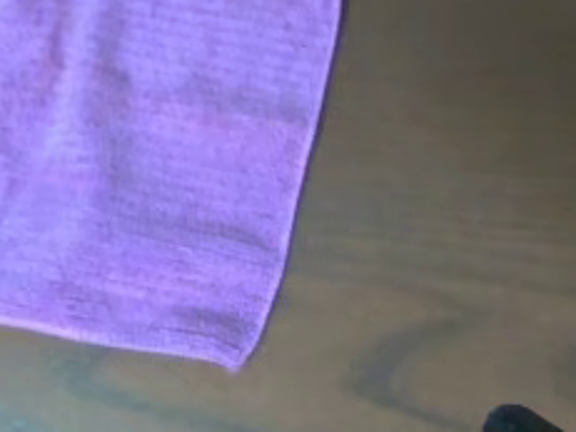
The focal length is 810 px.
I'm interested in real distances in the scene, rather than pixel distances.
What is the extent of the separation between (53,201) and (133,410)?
0.110 meters

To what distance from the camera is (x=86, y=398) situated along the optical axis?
1.243 feet

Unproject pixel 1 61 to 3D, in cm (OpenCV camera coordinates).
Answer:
(-15.3, -8.3, 41.4)

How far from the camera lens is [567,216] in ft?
1.309

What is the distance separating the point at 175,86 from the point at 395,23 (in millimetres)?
117

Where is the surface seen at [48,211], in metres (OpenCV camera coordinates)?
(-0.121, -0.002, 0.396)

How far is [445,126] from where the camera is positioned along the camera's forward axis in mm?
409

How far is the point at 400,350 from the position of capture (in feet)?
1.261

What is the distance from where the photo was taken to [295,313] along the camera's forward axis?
38.8cm

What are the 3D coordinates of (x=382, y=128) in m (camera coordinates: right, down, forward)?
(0.045, -0.044, 0.409)

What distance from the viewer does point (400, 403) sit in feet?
1.244

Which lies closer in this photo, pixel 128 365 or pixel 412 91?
pixel 128 365

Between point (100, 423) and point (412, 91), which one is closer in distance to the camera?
point (100, 423)

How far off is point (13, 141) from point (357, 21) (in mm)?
189

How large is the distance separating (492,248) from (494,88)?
8.0 cm

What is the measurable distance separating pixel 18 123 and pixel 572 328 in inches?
11.22

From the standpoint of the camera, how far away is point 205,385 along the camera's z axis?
1.248 ft

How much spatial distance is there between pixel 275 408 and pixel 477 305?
10.4 centimetres

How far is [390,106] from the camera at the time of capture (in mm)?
411

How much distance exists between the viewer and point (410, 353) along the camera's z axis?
0.384 meters

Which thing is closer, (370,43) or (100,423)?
(100,423)
